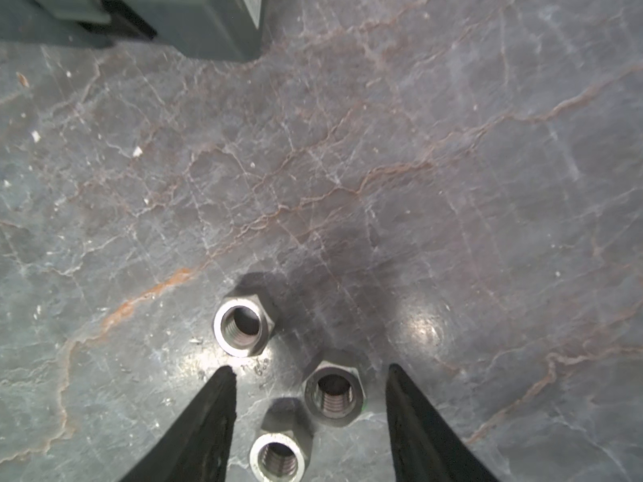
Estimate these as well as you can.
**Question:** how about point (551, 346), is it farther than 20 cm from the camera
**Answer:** No.

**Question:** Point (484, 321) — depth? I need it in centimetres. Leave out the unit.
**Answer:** 11.3

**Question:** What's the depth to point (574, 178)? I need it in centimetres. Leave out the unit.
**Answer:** 10.5

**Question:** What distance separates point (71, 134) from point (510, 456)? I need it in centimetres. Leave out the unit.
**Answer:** 23.3

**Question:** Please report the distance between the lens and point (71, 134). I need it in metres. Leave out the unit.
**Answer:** 0.119

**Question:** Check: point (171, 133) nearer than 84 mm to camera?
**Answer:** No.

